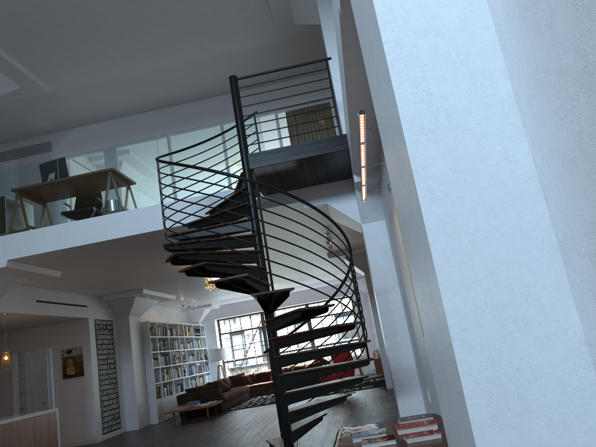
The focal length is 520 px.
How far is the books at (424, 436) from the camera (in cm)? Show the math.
Edges: (403, 439), (440, 433)
True size: about 24.6 cm
Size in the image = sqrt((440 - 403)^2 + (439 - 433)^2) = 37 px
Distance = focal length * true size / size in the image = 520 * 24.6 / 37 = 345.7 cm
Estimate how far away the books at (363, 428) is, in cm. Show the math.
Edges: (349, 431), (376, 425)
True size: about 21.7 cm
Size in the image = sqrt((376 - 349)^2 + (431 - 425)^2) = 28 px
Distance = focal length * true size / size in the image = 520 * 21.7 / 28 = 403.0 cm
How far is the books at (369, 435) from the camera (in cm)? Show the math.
Edges: (351, 438), (386, 430)
True size: about 25.7 cm
Size in the image = sqrt((386 - 351)^2 + (438 - 430)^2) = 36 px
Distance = focal length * true size / size in the image = 520 * 25.7 / 36 = 371.2 cm
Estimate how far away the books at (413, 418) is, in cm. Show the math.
Edges: (397, 421), (432, 415)
True size: about 27.4 cm
Size in the image = sqrt((432 - 397)^2 + (421 - 415)^2) = 36 px
Distance = focal length * true size / size in the image = 520 * 27.4 / 36 = 395.8 cm
